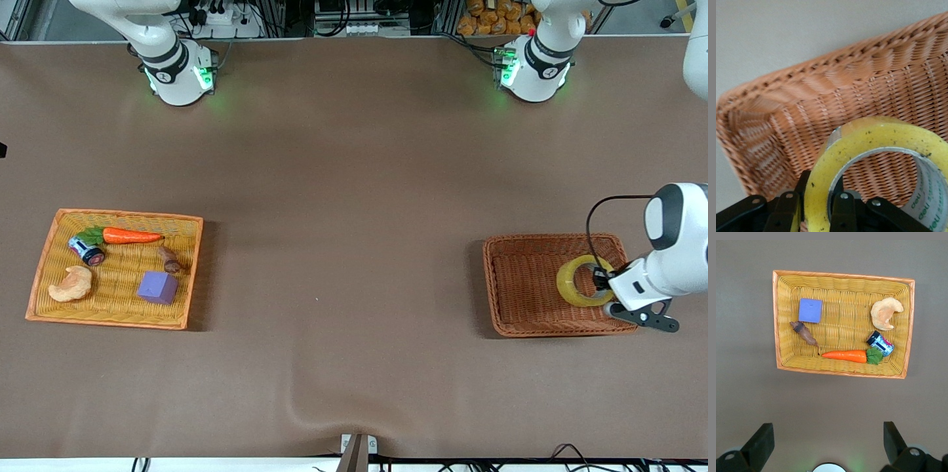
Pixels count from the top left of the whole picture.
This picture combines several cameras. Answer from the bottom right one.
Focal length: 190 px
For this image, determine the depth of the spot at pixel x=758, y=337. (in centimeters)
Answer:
I'd say 62.7 cm.
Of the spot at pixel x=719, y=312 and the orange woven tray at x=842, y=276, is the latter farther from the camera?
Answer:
no
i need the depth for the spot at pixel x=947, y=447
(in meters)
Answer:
0.647 m, roughly.
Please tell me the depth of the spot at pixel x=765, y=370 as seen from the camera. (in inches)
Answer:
The depth is 25.4 in.
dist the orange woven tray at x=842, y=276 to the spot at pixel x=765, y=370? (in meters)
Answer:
Close to 0.392 m.
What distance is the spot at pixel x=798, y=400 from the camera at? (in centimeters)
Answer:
Roughly 65.7 cm.
